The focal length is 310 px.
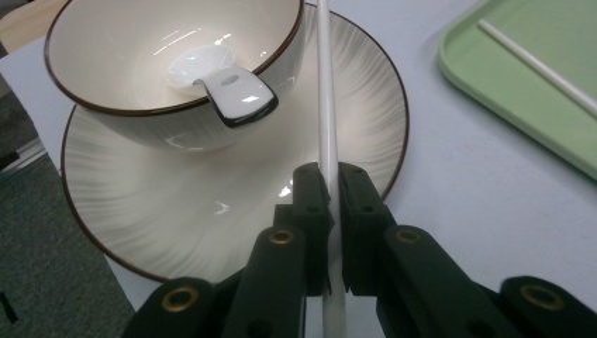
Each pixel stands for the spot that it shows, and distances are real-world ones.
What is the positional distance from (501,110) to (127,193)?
217 millimetres

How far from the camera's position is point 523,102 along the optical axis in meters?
0.188

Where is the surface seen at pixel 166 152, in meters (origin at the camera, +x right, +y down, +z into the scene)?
(-0.078, -0.010, 0.180)

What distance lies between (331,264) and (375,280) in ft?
0.043

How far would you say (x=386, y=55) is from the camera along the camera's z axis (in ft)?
0.560

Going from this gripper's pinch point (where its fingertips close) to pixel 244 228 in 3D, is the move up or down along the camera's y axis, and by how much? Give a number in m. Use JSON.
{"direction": "down", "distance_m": 0.023}

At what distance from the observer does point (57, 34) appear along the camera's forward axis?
0.136 meters

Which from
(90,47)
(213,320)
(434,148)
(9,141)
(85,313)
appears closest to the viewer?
(213,320)

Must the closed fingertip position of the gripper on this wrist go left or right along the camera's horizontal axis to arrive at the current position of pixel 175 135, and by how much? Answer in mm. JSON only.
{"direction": "left", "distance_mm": 59}

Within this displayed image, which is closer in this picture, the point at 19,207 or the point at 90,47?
the point at 90,47

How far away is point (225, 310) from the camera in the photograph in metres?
0.062

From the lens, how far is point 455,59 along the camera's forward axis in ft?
0.674

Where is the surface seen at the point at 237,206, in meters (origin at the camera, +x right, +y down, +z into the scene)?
(-0.033, 0.020, 0.163)

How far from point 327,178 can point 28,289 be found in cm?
110.0

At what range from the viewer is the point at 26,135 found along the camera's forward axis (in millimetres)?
1049

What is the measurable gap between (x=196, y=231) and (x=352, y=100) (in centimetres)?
11.6

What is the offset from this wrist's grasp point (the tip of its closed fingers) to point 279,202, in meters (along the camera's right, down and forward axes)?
(-0.020, 0.010, 0.050)

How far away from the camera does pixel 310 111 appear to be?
188mm

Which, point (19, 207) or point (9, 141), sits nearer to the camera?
point (19, 207)

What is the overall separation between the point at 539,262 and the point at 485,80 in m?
0.114

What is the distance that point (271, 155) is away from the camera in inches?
6.94

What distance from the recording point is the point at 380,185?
0.462 feet

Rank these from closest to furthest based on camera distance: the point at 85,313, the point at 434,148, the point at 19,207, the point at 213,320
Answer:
1. the point at 213,320
2. the point at 434,148
3. the point at 85,313
4. the point at 19,207

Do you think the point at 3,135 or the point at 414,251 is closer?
the point at 414,251

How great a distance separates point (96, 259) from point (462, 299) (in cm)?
103.0

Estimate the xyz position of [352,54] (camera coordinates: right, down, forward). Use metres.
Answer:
(0.033, -0.071, 0.188)

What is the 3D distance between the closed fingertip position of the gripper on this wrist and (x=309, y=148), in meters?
0.067
